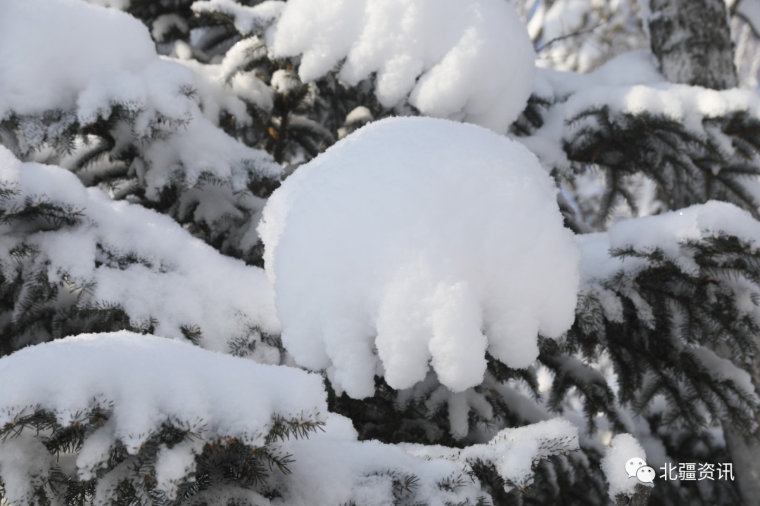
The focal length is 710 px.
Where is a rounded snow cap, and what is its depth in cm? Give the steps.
Pixel: (418, 256)
Edges: (267, 266), (575, 245)
Size in pixels = √((575 − 267)² + (266 − 245)²) = 309 px
Real size ≈ 37.0 cm
Distance from the camera = focal length × real size ÷ size in pixels = 710 × 37.0 ÷ 309 = 85.0 cm
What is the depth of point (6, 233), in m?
1.039
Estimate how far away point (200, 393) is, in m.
0.699
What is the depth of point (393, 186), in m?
0.863
